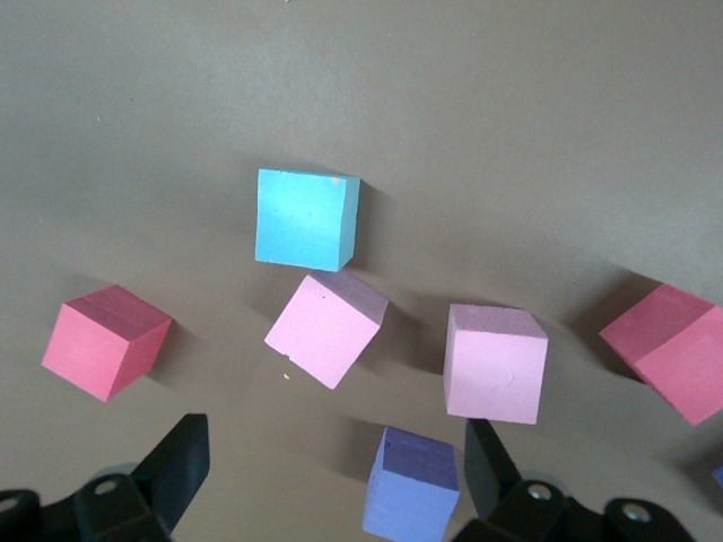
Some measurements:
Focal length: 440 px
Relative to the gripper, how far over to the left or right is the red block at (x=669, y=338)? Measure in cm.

20.1 cm to the right

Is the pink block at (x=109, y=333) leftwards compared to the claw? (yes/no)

yes

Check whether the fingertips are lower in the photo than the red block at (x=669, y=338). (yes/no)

yes

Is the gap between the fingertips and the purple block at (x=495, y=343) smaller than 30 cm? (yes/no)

yes

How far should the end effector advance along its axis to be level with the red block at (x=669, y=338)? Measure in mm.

110 mm

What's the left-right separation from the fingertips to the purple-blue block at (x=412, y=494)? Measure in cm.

4.5 cm to the right

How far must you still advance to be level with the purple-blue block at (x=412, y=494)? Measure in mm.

148 mm

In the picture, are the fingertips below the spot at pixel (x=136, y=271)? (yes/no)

yes

